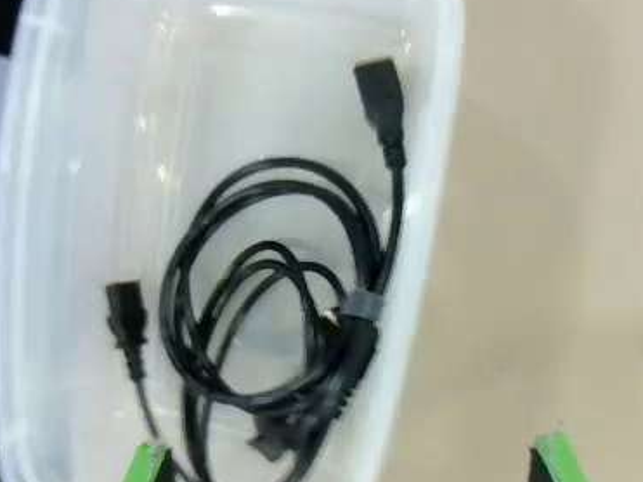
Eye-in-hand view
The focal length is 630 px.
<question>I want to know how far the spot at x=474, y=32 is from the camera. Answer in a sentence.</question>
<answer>From the lens, the spot at x=474, y=32 is about 34.5 centimetres away.</answer>
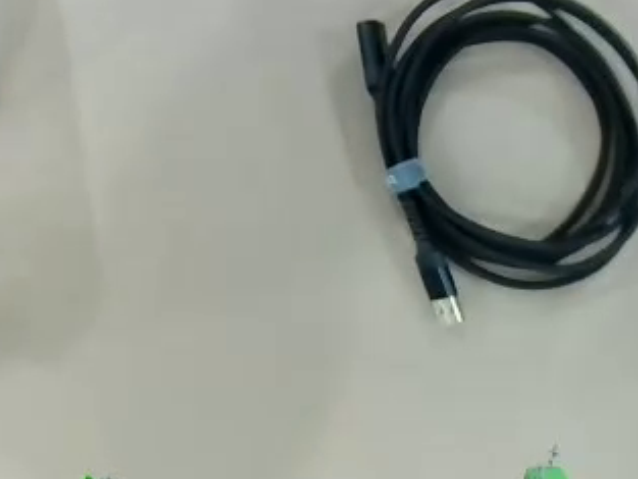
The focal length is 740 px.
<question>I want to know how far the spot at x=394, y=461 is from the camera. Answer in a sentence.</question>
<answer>From the lens, the spot at x=394, y=461 is about 32.2 centimetres away.</answer>
